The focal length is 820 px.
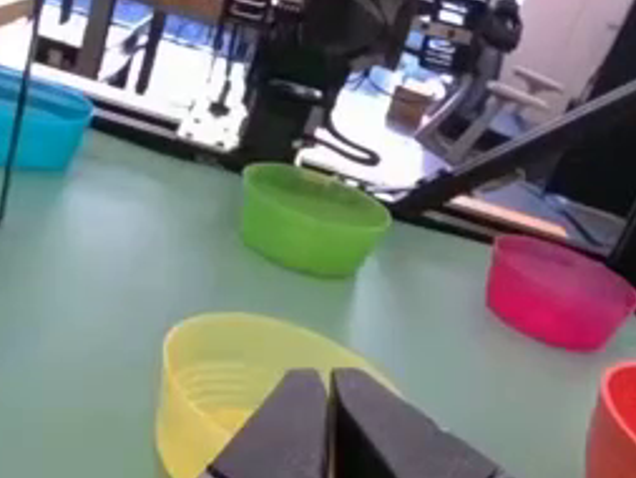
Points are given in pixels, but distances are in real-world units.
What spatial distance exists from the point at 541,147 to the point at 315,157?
0.212 metres

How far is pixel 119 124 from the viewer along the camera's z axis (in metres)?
0.743

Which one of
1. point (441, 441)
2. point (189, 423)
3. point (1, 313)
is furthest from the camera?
point (1, 313)

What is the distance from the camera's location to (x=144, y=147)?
29.14 inches

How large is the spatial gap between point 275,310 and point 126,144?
0.931ft

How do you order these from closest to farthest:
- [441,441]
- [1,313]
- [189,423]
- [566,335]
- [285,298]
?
[441,441] → [189,423] → [1,313] → [285,298] → [566,335]

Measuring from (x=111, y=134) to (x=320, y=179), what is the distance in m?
0.202

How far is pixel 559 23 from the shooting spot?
4.718 metres

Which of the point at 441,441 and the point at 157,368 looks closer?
the point at 441,441

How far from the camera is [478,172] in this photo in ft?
2.558

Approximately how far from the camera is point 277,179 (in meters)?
0.677

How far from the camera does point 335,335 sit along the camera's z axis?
517 millimetres

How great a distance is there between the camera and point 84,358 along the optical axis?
1.312ft

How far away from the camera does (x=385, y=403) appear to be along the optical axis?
9.3 centimetres

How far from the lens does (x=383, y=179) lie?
2.763 ft

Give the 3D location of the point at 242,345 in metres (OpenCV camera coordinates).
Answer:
(-0.037, 0.052, 0.391)

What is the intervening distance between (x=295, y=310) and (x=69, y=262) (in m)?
0.147

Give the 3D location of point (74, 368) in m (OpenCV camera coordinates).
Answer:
(-0.120, 0.063, 0.387)

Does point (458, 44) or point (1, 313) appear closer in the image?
point (1, 313)

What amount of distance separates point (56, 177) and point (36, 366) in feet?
0.842

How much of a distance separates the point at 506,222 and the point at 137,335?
50.5cm

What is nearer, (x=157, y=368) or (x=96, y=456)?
(x=96, y=456)

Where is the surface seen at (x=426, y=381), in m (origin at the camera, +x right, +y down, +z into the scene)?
(0.065, 0.087, 0.504)
